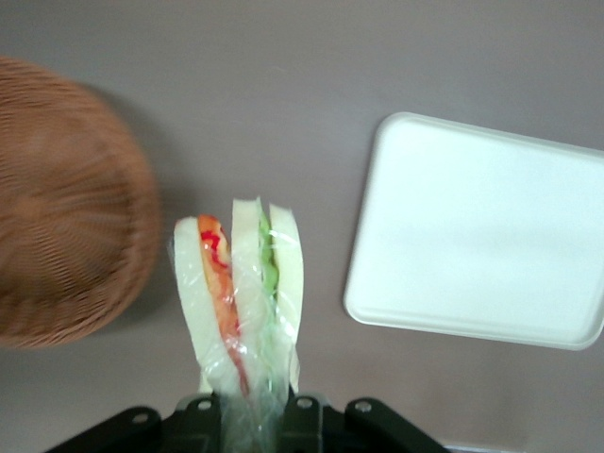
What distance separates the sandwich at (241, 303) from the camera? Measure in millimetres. 132 mm
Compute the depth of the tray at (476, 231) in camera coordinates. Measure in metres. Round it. 0.47 m
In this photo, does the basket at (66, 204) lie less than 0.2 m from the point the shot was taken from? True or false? false
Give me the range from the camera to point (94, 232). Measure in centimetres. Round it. 41 cm
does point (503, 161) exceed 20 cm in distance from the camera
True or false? true
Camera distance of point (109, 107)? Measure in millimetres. 398 mm
